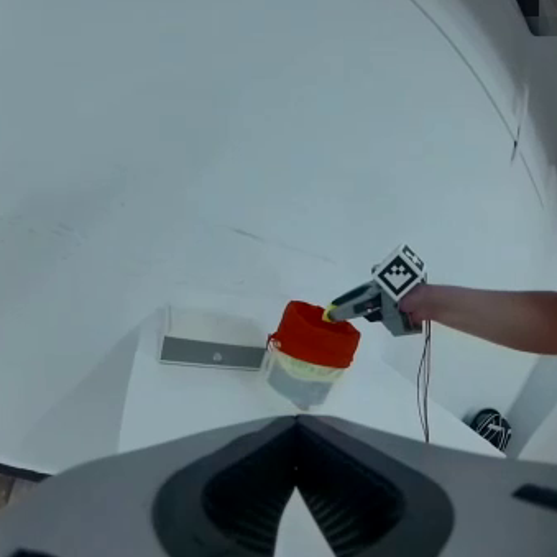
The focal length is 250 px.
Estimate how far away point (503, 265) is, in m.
1.252
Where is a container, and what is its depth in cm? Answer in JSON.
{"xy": [311, 352], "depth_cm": 47.2}
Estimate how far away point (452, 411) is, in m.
1.486
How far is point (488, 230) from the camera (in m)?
1.059
